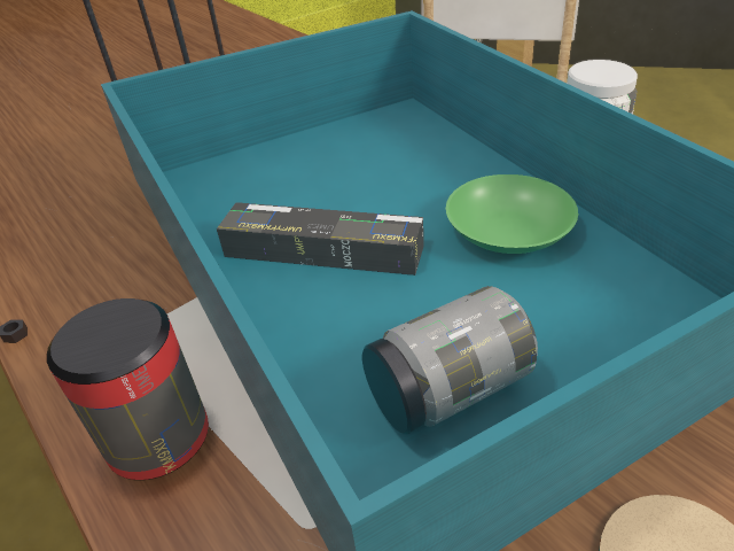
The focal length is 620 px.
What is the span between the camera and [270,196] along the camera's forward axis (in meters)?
0.712

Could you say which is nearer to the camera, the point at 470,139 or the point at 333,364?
the point at 333,364

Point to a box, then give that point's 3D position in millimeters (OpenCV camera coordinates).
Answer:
(322,238), at (-41, -35, 582)

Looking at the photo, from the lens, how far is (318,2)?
6.719ft

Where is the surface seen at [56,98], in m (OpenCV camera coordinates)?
(-0.478, -0.274, 0.987)

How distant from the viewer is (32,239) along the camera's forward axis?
68.8cm

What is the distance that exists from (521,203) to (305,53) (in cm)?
33.7

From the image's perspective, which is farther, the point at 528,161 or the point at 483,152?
the point at 483,152

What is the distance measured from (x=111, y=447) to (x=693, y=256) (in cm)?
49.1

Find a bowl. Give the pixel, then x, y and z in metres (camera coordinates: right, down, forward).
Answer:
(512, 212), at (0.153, -0.066, 0.644)

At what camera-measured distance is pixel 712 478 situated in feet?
1.319

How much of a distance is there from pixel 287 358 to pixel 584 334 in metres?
0.248

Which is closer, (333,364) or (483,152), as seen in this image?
(333,364)

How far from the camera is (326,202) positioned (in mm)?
694

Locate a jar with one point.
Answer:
[450,358]

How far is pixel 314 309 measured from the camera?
560 millimetres

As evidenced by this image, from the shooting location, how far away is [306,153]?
0.785 metres

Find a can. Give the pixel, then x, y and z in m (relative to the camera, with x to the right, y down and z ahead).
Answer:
(130, 387), at (-0.142, 0.068, 0.383)

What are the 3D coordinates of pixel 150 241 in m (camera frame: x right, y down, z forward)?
(-0.227, -0.036, 0.667)

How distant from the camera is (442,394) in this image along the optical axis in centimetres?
40.9

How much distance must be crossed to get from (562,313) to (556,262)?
0.235ft
